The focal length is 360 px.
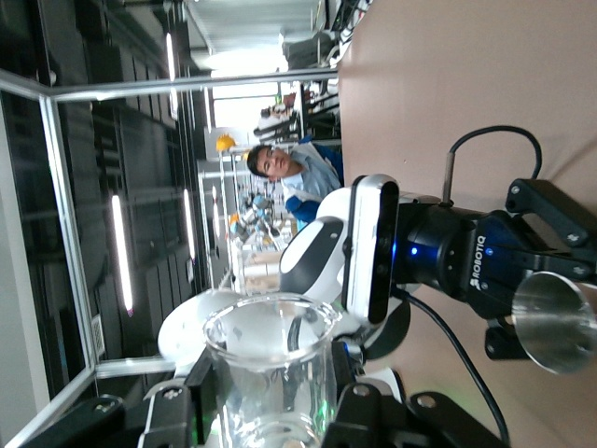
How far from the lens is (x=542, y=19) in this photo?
360mm

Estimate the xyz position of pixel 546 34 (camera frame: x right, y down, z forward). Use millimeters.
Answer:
(246, -191, 358)

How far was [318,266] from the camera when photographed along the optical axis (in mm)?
405

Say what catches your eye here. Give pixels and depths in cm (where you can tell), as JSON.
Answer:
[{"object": "clear glass", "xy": [271, 369]}, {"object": "metal cup", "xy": [555, 322], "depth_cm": 19.4}]

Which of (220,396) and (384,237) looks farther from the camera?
(384,237)

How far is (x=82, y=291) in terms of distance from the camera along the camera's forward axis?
1.477 meters

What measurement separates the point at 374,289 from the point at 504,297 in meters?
0.096

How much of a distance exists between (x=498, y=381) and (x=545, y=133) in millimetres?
332

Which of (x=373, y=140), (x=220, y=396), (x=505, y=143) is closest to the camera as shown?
(x=220, y=396)

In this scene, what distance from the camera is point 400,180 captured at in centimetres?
82.7

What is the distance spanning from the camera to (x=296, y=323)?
0.527ft

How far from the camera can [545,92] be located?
36.4 centimetres

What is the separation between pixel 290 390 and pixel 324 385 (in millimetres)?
16

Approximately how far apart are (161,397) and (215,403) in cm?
2.9

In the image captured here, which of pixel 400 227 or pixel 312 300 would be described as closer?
pixel 312 300

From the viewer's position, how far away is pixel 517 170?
419mm

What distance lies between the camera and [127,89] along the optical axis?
4.594 ft

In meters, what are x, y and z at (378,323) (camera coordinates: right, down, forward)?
(0.067, 0.084, 0.310)
